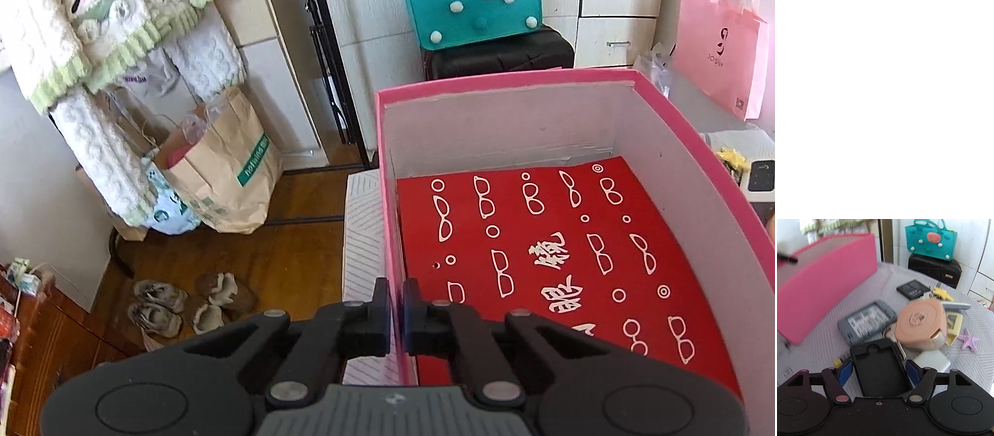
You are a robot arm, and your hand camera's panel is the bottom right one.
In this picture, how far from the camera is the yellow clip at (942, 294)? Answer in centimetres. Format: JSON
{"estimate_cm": 24.6}
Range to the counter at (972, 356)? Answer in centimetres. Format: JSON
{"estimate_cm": 17.5}
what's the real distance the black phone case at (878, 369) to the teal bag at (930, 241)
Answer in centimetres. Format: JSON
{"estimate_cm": 74.6}
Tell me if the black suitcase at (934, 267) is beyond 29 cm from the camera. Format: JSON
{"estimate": true}
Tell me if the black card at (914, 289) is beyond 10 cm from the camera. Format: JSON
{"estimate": true}
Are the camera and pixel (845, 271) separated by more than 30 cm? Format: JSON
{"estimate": false}
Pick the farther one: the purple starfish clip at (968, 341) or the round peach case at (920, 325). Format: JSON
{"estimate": "purple starfish clip"}
